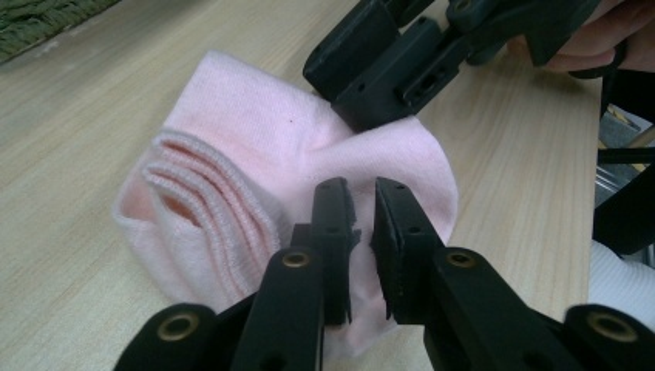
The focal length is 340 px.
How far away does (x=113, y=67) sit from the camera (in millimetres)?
128

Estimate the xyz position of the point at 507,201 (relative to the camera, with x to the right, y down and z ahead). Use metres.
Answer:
(0.077, 0.007, 0.144)

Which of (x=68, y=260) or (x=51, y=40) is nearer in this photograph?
(x=68, y=260)

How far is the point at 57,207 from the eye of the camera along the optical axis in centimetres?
10.0

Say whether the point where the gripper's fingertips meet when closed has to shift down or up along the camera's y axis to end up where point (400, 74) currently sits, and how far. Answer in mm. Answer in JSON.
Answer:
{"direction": "up", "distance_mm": 43}

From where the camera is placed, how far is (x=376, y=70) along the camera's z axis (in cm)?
10.8

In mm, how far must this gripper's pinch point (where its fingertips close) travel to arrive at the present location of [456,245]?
44

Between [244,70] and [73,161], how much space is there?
64mm

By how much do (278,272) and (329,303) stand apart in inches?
0.63

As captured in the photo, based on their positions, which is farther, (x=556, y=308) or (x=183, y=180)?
(x=556, y=308)

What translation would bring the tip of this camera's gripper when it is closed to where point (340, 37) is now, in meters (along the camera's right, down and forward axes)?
(-0.005, -0.060, 0.006)

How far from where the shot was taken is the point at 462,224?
13.3 centimetres

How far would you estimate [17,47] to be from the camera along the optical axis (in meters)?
0.118

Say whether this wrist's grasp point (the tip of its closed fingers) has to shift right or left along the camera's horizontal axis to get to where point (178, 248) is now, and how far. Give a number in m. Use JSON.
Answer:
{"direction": "left", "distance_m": 0.045}

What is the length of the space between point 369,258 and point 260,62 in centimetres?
10.1

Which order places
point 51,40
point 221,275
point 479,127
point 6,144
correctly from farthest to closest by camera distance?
point 479,127, point 51,40, point 6,144, point 221,275

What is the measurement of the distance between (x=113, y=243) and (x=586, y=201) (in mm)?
193

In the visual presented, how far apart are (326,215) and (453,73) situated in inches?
2.65

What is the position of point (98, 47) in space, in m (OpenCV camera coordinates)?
(-0.090, -0.054, 0.131)

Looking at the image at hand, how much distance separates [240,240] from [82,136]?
7.4 centimetres

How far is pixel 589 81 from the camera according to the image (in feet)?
0.672

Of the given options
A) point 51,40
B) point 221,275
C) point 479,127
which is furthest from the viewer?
point 479,127

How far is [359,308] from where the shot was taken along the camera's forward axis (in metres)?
0.088

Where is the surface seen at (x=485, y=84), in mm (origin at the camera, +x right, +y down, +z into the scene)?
(84, -54, 179)

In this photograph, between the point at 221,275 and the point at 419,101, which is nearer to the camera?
the point at 221,275

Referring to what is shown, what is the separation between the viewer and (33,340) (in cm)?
8.5

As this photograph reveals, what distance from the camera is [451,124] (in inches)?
6.22
